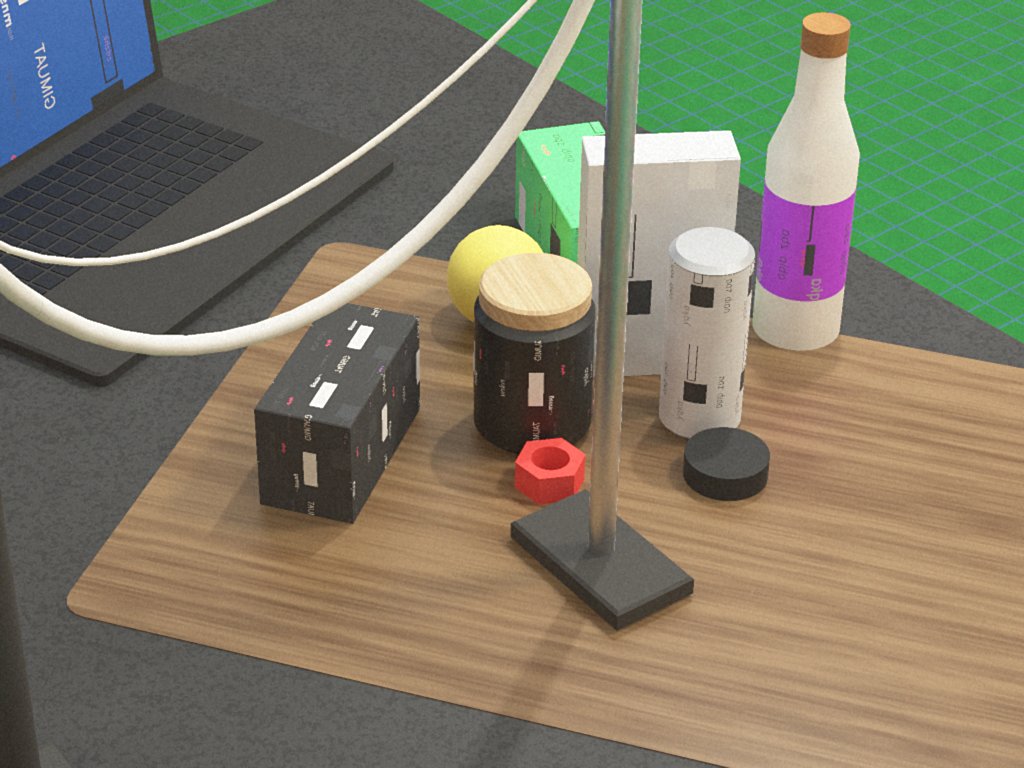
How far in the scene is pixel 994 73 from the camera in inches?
142.37

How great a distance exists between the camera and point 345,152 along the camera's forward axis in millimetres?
1785

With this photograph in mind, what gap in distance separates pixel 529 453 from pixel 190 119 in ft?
1.651

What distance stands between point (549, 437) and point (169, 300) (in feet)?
1.000

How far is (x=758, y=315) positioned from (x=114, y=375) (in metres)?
0.435

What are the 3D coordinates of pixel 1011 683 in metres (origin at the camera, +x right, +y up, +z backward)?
(0.283, -0.170, -1.333)

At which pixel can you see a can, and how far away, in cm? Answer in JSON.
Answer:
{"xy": [705, 330], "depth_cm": 145.9}

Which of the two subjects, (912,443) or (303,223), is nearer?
(912,443)

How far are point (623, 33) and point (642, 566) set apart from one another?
1.135 feet

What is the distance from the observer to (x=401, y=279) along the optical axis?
5.458ft

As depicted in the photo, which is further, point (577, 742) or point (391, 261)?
point (577, 742)

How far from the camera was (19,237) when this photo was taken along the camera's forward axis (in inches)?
66.11

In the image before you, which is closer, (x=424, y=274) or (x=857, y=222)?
(x=424, y=274)

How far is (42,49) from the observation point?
175.3cm

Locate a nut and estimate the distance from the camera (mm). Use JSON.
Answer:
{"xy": [549, 470], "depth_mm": 1454}

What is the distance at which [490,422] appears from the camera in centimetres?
149.1

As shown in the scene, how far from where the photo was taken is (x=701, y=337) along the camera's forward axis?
146.2cm

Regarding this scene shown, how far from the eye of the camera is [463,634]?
136.1 cm

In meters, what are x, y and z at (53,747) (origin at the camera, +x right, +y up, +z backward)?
(-0.245, -0.195, -1.261)
